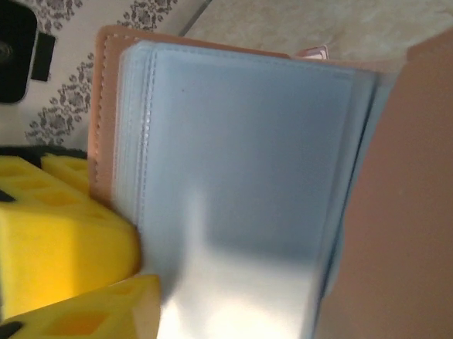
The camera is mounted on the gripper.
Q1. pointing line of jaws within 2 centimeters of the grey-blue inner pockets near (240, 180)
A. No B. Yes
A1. A

